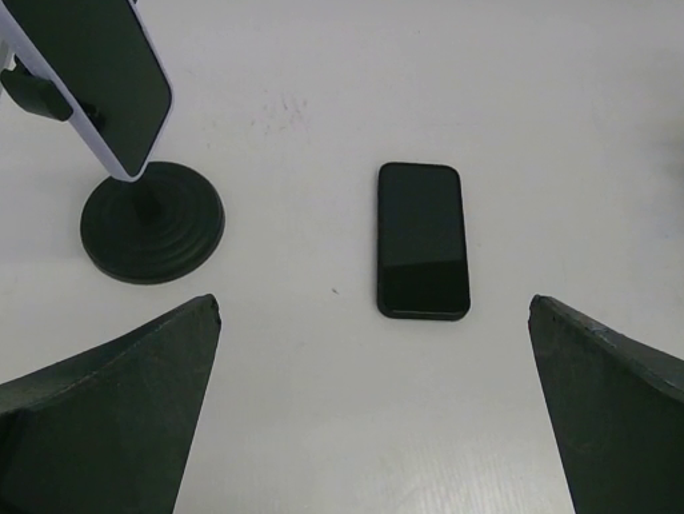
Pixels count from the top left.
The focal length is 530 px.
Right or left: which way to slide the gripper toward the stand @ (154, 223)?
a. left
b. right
a
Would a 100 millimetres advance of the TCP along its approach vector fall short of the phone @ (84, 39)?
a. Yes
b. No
a
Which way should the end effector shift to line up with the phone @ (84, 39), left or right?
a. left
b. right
a
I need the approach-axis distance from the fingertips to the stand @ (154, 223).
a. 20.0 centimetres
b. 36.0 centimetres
a
